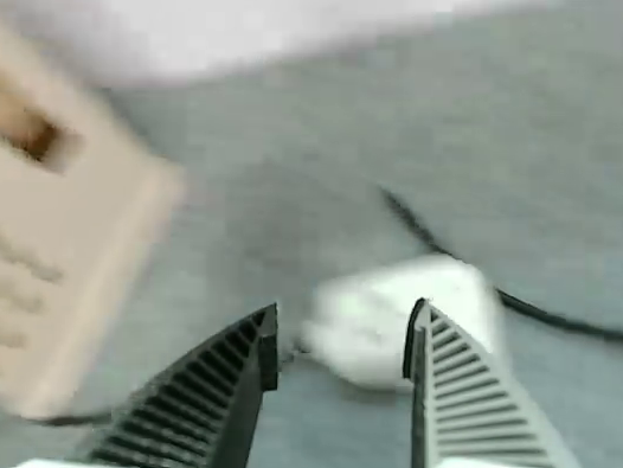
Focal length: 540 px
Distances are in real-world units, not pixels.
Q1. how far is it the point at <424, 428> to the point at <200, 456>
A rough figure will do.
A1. 0.04 metres

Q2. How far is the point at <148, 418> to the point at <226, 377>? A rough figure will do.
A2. 0.02 metres

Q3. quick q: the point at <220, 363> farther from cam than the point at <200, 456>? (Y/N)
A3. Y

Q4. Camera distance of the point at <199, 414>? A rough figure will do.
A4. 0.09 metres

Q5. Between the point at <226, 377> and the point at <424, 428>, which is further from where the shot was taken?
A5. The point at <226, 377>

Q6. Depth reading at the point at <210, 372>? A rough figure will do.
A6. 0.11 metres

